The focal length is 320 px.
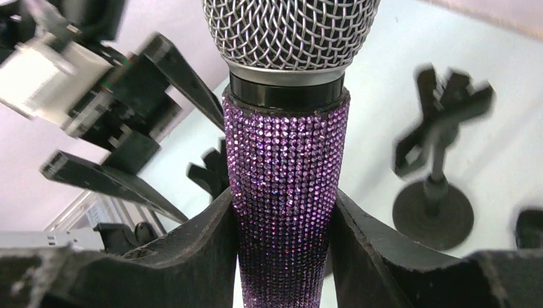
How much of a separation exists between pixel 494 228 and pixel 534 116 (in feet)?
0.623

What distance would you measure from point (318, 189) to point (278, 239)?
0.023m

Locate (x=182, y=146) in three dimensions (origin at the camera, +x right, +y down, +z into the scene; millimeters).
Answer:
(-200, -16, 721)

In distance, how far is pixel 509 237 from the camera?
0.407m

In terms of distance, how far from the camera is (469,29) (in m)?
0.571

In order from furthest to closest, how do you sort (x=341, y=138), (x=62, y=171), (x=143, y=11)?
(x=143, y=11) > (x=62, y=171) > (x=341, y=138)

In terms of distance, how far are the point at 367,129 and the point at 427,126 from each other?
367 millimetres

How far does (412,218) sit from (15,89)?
1.527ft

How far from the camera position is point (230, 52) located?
0.082 meters

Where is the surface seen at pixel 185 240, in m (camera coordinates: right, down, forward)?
(-0.022, 0.023, 0.083)

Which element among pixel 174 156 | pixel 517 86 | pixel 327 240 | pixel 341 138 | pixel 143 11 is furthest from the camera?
pixel 174 156

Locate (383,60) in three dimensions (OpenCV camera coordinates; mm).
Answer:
(221, -184, 613)

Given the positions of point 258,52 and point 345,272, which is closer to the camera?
point 258,52

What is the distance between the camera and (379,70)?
0.608 meters

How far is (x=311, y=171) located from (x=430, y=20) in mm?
660

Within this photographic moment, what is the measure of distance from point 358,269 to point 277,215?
3.2 centimetres

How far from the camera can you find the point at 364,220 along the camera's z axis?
98 mm

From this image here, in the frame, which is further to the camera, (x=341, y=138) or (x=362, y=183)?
(x=362, y=183)

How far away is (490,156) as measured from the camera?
1.511 feet

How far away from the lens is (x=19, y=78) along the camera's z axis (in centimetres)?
19.1

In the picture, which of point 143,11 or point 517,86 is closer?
point 517,86

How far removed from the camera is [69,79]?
209mm

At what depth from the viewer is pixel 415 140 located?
0.666 ft
